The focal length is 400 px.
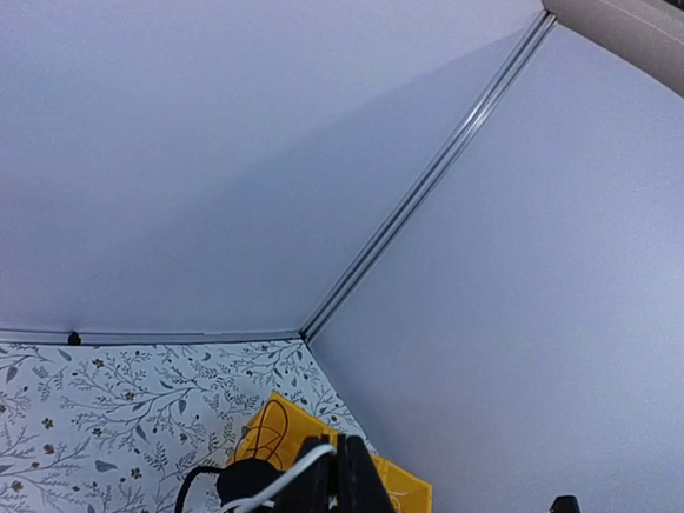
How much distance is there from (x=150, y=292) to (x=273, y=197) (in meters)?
0.265

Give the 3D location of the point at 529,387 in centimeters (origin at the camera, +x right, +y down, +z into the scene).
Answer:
(35.0, 24.6, 66.9)

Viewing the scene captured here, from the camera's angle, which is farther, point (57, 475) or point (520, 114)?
point (520, 114)

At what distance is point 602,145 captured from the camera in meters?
0.621

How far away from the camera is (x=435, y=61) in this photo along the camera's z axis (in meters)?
0.622

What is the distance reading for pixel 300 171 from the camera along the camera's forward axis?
2.076 feet

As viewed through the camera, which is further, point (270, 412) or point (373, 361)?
point (373, 361)

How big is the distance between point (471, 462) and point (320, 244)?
0.546 meters

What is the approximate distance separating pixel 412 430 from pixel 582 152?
2.170 ft

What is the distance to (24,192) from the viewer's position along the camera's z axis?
1.246 feet

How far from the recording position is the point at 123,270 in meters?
0.556

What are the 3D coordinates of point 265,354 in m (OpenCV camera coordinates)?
(-0.163, 0.210, 0.830)

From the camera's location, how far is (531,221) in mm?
703

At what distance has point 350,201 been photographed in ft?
2.492

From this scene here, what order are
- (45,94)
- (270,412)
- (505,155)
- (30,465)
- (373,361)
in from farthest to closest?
(373,361) > (505,155) > (270,412) > (30,465) > (45,94)

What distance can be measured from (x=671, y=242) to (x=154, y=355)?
92.6cm

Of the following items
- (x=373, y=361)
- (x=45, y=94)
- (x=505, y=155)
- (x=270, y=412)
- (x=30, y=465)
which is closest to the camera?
(x=45, y=94)

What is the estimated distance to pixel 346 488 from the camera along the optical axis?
0.227 ft

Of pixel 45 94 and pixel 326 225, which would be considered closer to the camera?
pixel 45 94

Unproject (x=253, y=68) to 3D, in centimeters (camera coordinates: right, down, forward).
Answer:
(-11.1, -23.8, 46.2)

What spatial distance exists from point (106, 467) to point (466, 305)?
687 mm

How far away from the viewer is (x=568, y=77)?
66.3cm

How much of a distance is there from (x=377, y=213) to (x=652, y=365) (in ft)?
2.034
